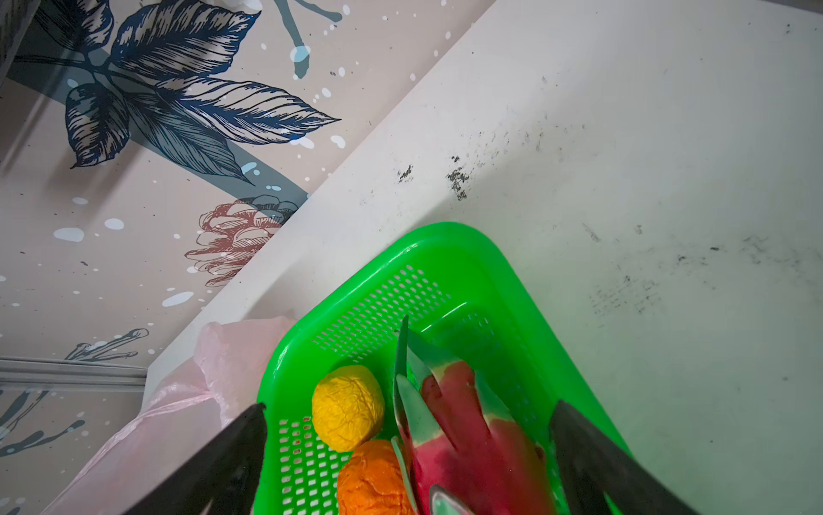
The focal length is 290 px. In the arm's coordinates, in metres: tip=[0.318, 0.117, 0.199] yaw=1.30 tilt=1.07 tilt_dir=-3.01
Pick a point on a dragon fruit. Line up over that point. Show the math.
Dragon fruit: pixel (473, 455)
Going straight down, the gripper lands at: (544, 411)
Offset right in the image: about -0.025 m
Offset up in the image: about -0.021 m
Image right, in the arm's axes = (cos(yaw), sin(yaw)) = (cos(1.30), sin(1.30)) = (0.267, 0.964)
Image up, in the arm's axes = (-sin(yaw), cos(yaw)) = (-0.964, 0.267)
Move = offset right * image right + offset up * image up = -0.025 * (0.267, 0.964) + (-0.021) * (-0.964, 0.267) = (0.014, -0.030) m
Goal = tip + move = (0.318, 0.117) + (0.014, -0.030) = (0.332, 0.087) m
Distance to move = sqrt(0.014^2 + (-0.030)^2) = 0.033 m
Lined up before the move (within 0.02 m)? 0.033 >= 0.02, so no
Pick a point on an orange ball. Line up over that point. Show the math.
Orange ball: pixel (370, 480)
Going straight down, the gripper lands at: (544, 411)
Offset right in the image: about -0.121 m
Offset up in the image: about -0.043 m
Image right, in the arm's axes = (cos(yaw), sin(yaw)) = (cos(1.30), sin(1.30)) = (0.267, 0.964)
Image up, in the arm's axes = (-sin(yaw), cos(yaw)) = (-0.964, 0.267)
Move = offset right * image right + offset up * image up = -0.121 * (0.267, 0.964) + (-0.043) * (-0.964, 0.267) = (0.009, -0.128) m
Goal = tip + move = (0.318, 0.117) + (0.009, -0.128) = (0.327, -0.011) m
Distance to move = sqrt(0.009^2 + (-0.128)^2) = 0.128 m
Lined up before the move (within 0.02 m)? 0.128 >= 0.02, so no
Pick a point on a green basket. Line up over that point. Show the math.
Green basket: pixel (441, 277)
Going straight down, the gripper lands at: (544, 411)
Offset right in the image: about -0.057 m
Offset up in the image: about 0.105 m
Image right, in the arm's axes = (cos(yaw), sin(yaw)) = (cos(1.30), sin(1.30)) = (0.267, 0.964)
Image up, in the arm's axes = (-sin(yaw), cos(yaw)) = (-0.964, 0.267)
Move = offset right * image right + offset up * image up = -0.057 * (0.267, 0.964) + 0.105 * (-0.964, 0.267) = (-0.116, -0.027) m
Goal = tip + move = (0.318, 0.117) + (-0.116, -0.027) = (0.202, 0.090) m
Distance to move = sqrt((-0.116)^2 + (-0.027)^2) = 0.119 m
Lined up before the move (within 0.02 m)? 0.119 >= 0.02, so no
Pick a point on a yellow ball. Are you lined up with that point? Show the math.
Yellow ball: pixel (347, 399)
Going straight down, the gripper lands at: (544, 411)
Offset right in the image: about -0.153 m
Offset up in the image: about 0.010 m
Image right, in the arm's axes = (cos(yaw), sin(yaw)) = (cos(1.30), sin(1.30)) = (0.267, 0.964)
Image up, in the arm's axes = (-sin(yaw), cos(yaw)) = (-0.964, 0.267)
Move = offset right * image right + offset up * image up = -0.153 * (0.267, 0.964) + 0.010 * (-0.964, 0.267) = (-0.050, -0.145) m
Goal = tip + move = (0.318, 0.117) + (-0.050, -0.145) = (0.268, -0.028) m
Distance to move = sqrt((-0.050)^2 + (-0.145)^2) = 0.153 m
Lined up (within 0.02 m)? 0.153 >= 0.02, so no
